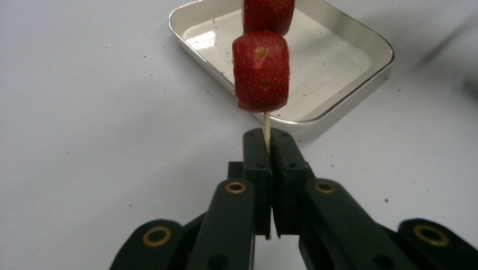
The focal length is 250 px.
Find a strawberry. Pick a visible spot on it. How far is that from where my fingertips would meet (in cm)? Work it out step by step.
Where the fingertips would meet: pixel (260, 151), depth ≈ 11.4 cm
Strawberry: pixel (267, 14), depth ≈ 8.0 cm
Forward = object depth - fingertip depth = 8.0 - 11.4 = -3.4 cm
Right of the fingertips ≈ 0.0 cm
Down from the fingertips ≈ -4.8 cm
Distance = √(forward² + right² + down²) = √((-3.4)² + 0.0² + (-4.8)²) = 5.9 cm
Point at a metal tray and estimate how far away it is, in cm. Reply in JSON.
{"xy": [341, 53], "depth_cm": 22.1}
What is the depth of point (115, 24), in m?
0.212
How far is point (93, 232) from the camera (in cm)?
11.9
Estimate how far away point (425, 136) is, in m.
0.180
